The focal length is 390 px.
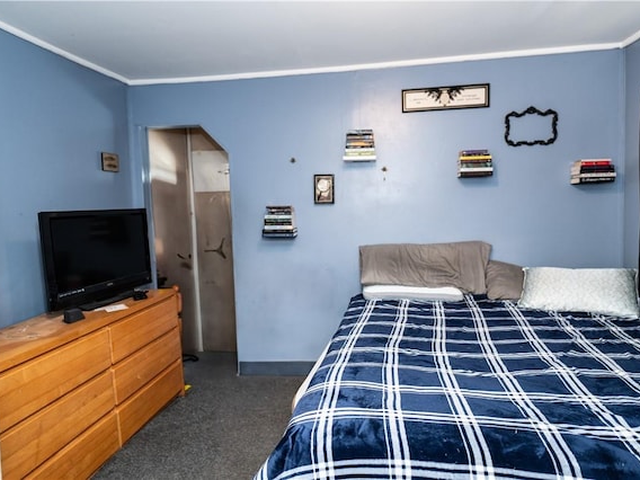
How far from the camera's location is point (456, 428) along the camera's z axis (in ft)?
3.72

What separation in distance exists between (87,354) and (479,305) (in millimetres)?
2313

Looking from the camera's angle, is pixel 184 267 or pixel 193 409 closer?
pixel 193 409

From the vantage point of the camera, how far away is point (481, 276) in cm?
286

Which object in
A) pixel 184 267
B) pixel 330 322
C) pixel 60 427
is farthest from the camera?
pixel 184 267

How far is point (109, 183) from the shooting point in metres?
3.12

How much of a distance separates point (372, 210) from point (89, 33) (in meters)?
2.21

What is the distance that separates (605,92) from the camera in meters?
2.80

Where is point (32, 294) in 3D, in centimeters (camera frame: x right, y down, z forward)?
(-172, 33, 239)

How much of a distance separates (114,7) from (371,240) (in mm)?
2214

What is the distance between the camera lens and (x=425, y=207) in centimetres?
307

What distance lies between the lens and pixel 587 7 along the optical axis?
2205 millimetres

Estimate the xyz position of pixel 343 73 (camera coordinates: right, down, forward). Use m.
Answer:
(0.18, -1.31, 3.10)

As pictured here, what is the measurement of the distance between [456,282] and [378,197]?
0.88 meters

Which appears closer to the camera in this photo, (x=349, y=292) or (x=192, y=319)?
(x=349, y=292)

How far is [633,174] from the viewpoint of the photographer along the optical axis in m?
2.70

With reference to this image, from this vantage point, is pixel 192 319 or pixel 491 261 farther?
pixel 192 319

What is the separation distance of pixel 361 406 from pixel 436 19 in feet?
7.19

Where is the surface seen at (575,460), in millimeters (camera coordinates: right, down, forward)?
(663, 572, 1006)

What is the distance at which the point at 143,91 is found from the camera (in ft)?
11.0

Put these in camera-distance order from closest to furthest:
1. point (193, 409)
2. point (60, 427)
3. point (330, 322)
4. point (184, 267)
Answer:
point (60, 427) < point (193, 409) < point (330, 322) < point (184, 267)

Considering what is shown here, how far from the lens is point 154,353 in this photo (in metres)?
2.62

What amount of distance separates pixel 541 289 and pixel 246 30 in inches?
96.6
